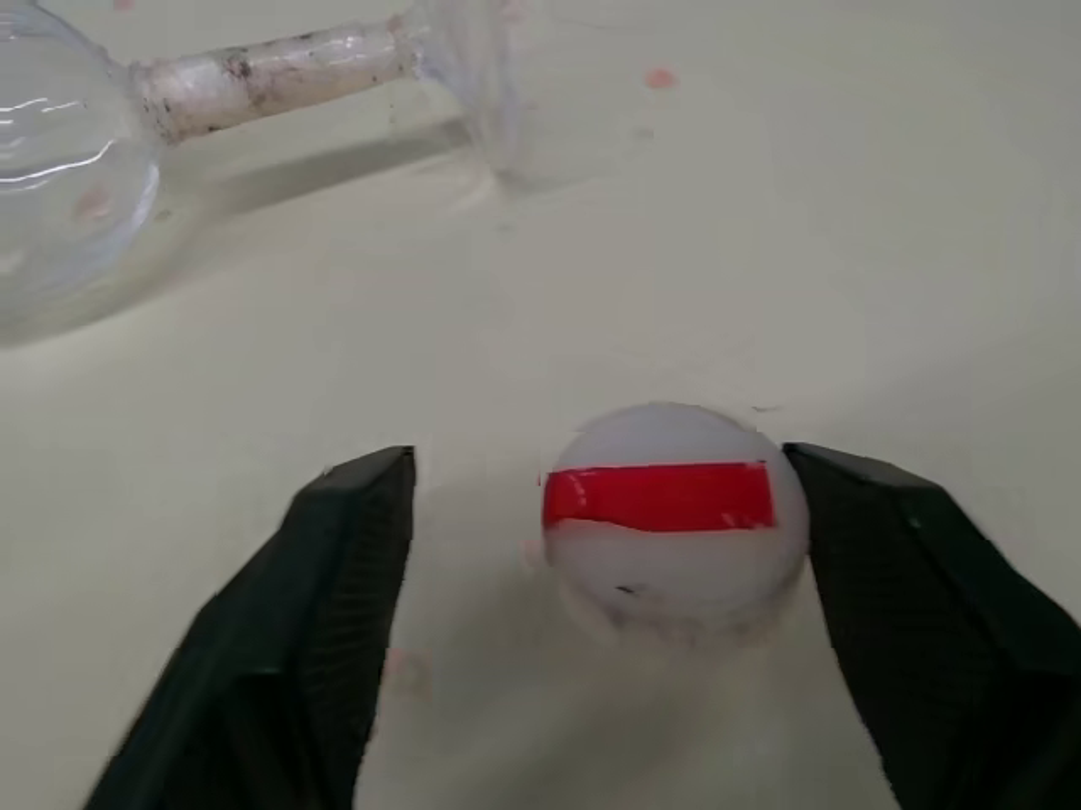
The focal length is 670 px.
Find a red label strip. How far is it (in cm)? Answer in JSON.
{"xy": [659, 496], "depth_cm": 8.5}
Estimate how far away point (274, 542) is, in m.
0.070
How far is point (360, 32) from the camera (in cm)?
17.2
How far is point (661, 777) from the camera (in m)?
0.086
